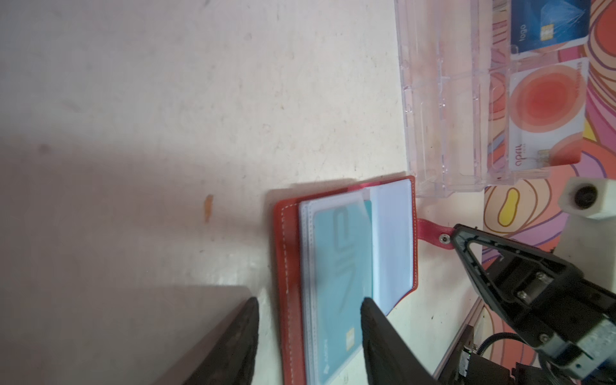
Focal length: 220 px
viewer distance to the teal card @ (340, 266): 12.1 cm
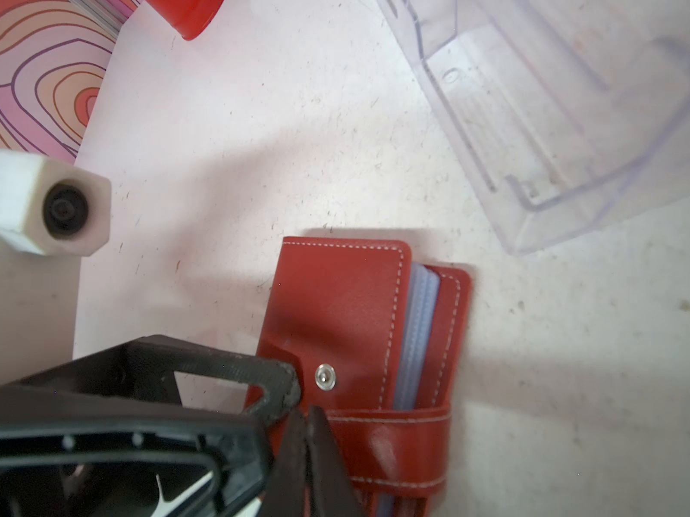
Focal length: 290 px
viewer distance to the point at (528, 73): 12.2 cm
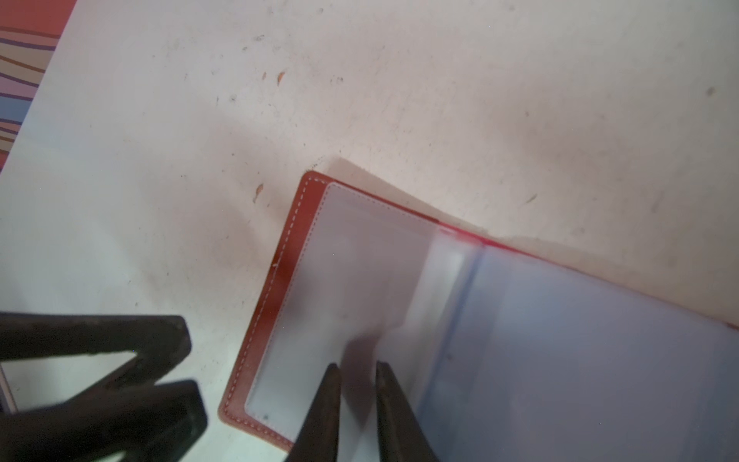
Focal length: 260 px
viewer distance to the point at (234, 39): 16.8 cm
